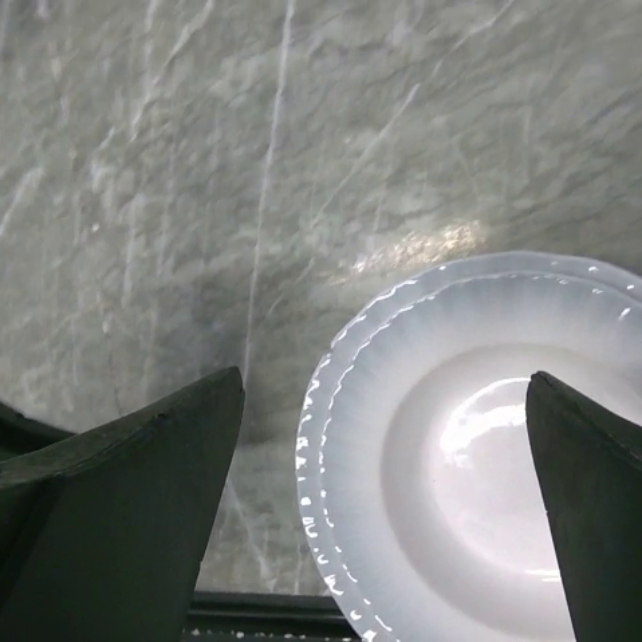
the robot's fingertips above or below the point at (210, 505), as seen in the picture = above
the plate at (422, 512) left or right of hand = right
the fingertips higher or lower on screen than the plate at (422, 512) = higher
